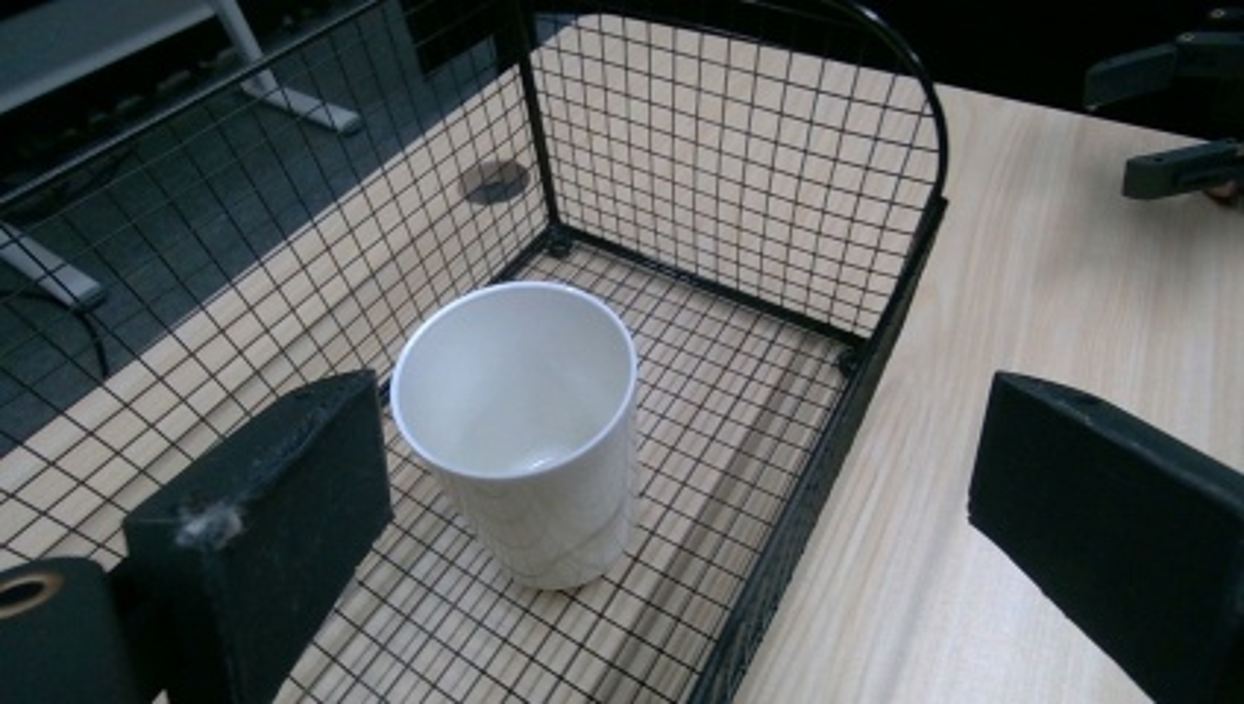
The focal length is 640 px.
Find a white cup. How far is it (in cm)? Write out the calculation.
Pixel: (511, 388)
Edge pixels: (513, 286), (513, 576)
Apparent size = 576 - 286 = 290 px
Real size: about 10.4 cm
Depth = focal length * real size / apparent size = 640 * 10.4 / 290 = 23.0 cm
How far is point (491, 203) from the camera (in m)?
0.421
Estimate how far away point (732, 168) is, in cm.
42.9
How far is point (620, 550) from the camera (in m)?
0.253
